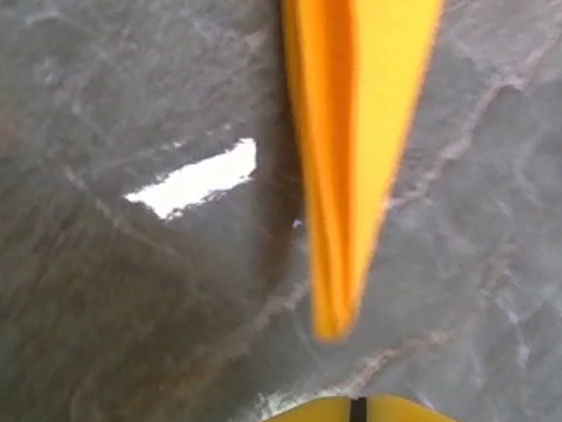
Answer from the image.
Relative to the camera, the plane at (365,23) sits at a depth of eight centimetres.
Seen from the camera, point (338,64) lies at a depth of nine centimetres.
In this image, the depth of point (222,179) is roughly nine centimetres.
